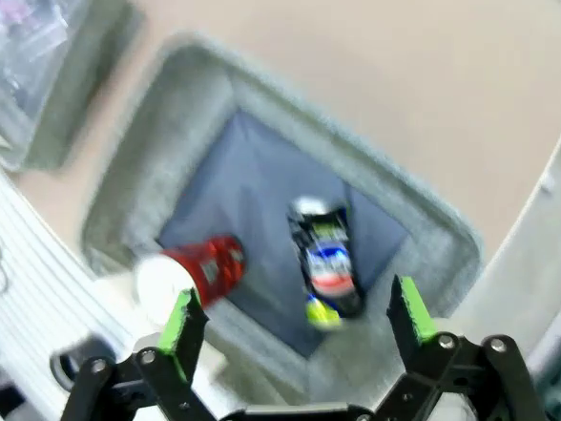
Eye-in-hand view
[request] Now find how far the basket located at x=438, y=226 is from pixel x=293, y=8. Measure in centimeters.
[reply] 23 cm
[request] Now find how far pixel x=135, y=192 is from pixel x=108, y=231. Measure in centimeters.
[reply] 5 cm
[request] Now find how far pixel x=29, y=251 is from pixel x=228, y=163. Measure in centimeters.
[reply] 44 cm
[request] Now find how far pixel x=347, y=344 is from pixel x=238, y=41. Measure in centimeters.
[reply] 29 cm
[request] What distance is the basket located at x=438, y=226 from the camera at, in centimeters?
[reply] 26 cm
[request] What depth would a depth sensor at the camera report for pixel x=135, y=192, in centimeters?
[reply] 29 cm
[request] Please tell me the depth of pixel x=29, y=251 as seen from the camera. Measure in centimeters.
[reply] 48 cm
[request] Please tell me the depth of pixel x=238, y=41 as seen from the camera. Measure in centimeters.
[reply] 29 cm
